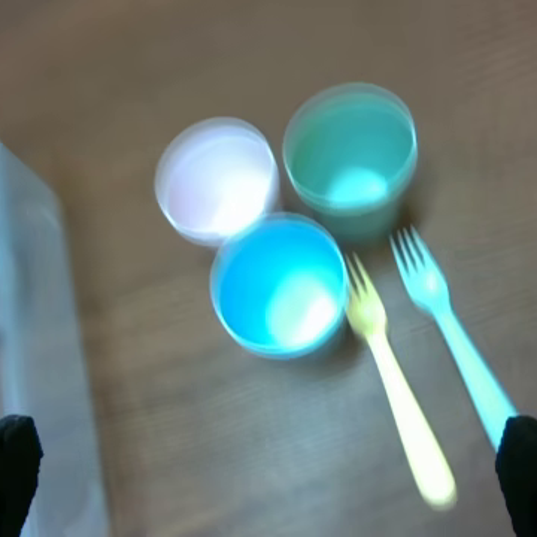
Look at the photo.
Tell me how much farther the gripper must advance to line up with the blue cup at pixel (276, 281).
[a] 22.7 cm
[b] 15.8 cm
[a]
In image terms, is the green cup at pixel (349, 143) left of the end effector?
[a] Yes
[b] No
[b]
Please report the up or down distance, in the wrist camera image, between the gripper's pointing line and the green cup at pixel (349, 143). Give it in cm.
Up: 0.9 cm.
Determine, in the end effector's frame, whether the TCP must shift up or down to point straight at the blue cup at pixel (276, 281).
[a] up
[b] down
[b]
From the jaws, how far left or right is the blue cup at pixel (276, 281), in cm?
Right: 0.9 cm.
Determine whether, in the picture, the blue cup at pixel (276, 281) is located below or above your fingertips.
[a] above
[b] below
[a]
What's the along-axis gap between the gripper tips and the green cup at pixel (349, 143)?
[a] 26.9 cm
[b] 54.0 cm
[a]
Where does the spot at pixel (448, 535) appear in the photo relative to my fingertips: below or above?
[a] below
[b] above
[a]
